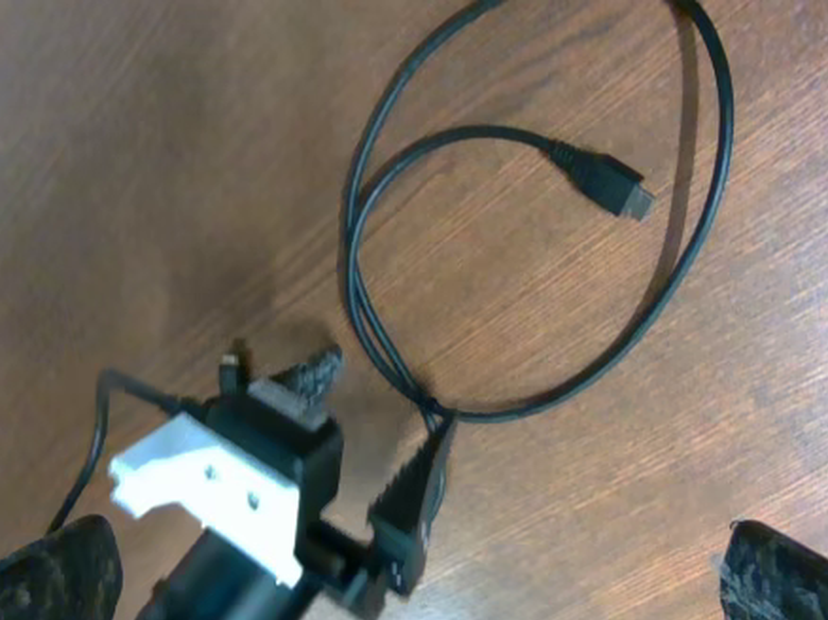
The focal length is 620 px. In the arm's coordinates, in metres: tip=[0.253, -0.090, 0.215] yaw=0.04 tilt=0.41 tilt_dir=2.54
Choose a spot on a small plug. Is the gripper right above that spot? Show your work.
Small plug: pixel (602, 176)
Where the gripper would land: (575, 329)
Gap right in the image ≈ 0.010 m
Gap up in the image ≈ 0.073 m
Image right, in the arm's axes = (cos(yaw), sin(yaw)) = (cos(0.04), sin(0.04)) = (0.999, 0.040)
Image up, in the arm's axes = (-sin(yaw), cos(yaw)) = (-0.040, 0.999)
Move = gap right * image right + gap up * image up = 0.010 * (0.999, 0.040) + 0.073 * (-0.040, 0.999) = (0.007, 0.073) m
New position = tip + move = (0.253, -0.090) + (0.007, 0.073) = (0.260, -0.017) m
Length of the move = sqrt(0.007^2 + 0.073^2) = 0.073 m
Lined up (within 0.02 m)? 0.073 >= 0.02, so no
